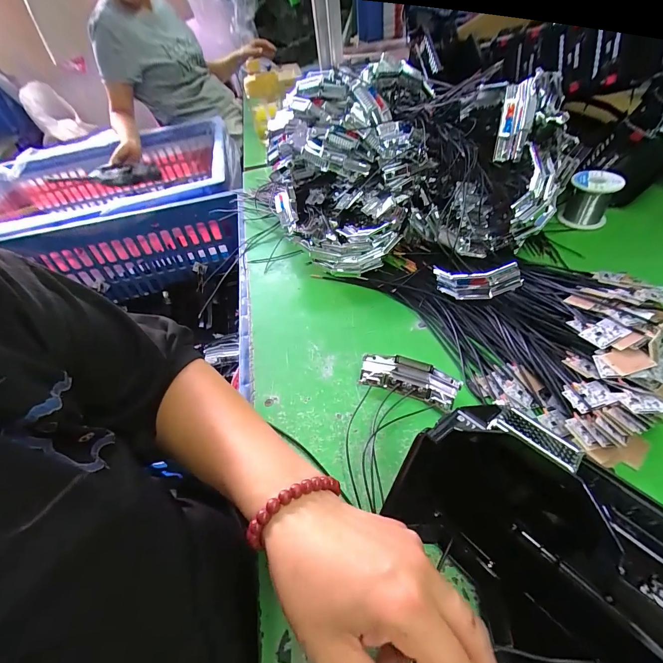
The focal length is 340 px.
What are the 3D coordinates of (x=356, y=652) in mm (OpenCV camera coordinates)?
(12, 155, 166)

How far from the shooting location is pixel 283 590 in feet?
0.576

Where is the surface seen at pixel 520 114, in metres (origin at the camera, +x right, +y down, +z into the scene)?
(0.235, -0.270, 0.427)

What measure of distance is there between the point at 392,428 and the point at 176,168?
5.049ft

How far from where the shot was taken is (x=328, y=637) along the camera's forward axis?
0.538 ft

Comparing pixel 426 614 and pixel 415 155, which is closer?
pixel 426 614

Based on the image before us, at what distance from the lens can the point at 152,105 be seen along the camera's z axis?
1.407 m

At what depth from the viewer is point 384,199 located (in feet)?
1.568

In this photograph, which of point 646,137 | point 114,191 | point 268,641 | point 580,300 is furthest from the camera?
point 114,191

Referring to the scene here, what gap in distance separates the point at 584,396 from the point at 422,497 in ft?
0.574

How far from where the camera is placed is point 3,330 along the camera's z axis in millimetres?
167

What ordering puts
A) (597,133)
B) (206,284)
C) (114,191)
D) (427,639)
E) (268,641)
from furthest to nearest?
(114,191)
(206,284)
(597,133)
(268,641)
(427,639)

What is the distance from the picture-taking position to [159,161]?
139.7 centimetres

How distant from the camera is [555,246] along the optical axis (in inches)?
19.62

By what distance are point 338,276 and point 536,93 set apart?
1.087ft

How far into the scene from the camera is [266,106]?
977mm

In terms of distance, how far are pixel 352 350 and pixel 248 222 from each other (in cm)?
36.9

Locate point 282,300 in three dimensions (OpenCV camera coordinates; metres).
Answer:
(-0.068, -0.043, 0.480)

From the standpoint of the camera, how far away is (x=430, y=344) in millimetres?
400

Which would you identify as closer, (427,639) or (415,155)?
(427,639)

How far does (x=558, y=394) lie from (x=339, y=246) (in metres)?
0.315

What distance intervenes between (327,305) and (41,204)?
158.1cm

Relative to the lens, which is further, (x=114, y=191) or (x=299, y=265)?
(x=114, y=191)
